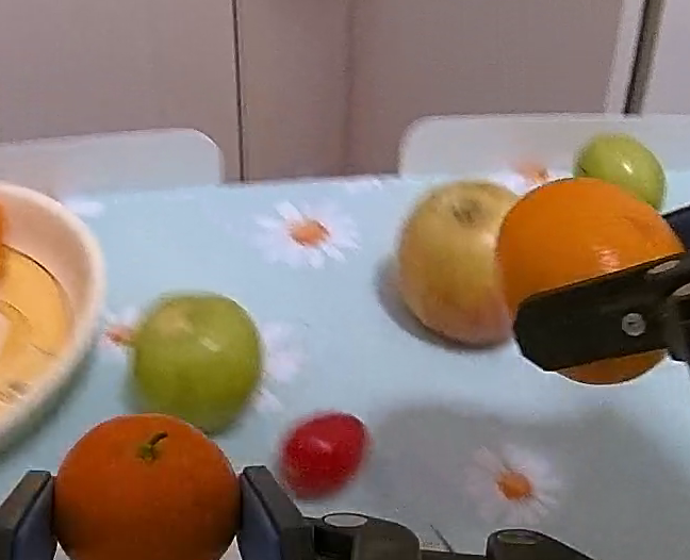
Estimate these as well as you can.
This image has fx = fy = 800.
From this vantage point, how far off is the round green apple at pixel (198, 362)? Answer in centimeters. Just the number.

28.5

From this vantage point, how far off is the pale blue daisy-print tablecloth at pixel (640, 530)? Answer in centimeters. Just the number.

29.0

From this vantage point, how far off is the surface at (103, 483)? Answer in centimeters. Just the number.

13.0

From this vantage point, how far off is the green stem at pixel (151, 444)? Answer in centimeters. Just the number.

13.6

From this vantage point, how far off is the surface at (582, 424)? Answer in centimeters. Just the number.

33.2

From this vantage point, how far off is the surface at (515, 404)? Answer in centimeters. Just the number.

33.9

